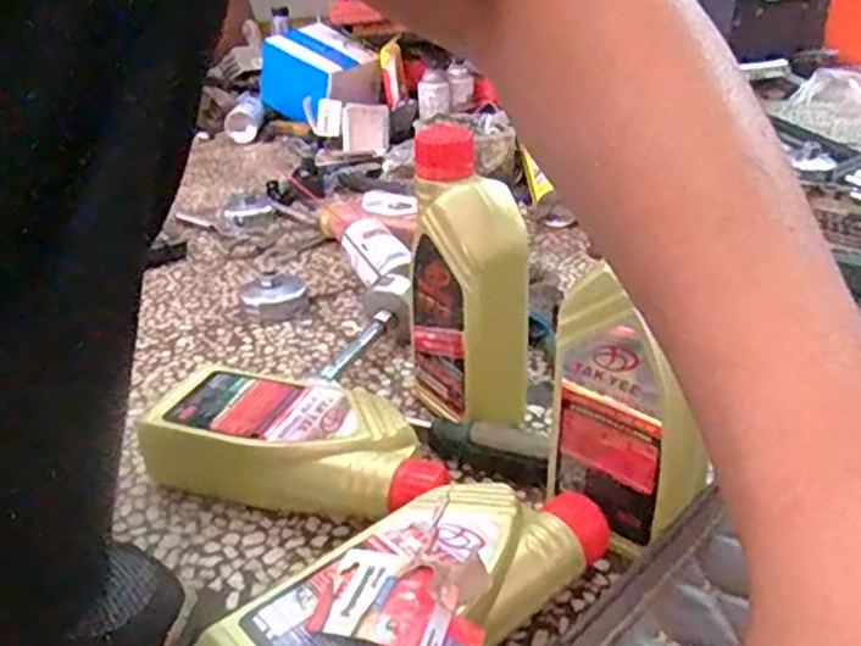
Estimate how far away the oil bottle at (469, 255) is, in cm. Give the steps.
Edge pixels: (467, 127), (467, 420)
Actual size ≈ 24.1 cm
Size in the image = 420 - 127 = 293 px
Focal length ≈ 780 px
Distance = focal length * actual size / size in the image = 780 * 24.1 / 293 = 64.2 cm
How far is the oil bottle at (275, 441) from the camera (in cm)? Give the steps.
Edge pixels: (137, 430), (450, 477)
Actual size ≈ 24.5 cm
Size in the image = sqrt((450 - 137)^2 + (477 - 430)^2) = 317 px
Distance = focal length * actual size / size in the image = 780 * 24.5 / 317 = 60.3 cm
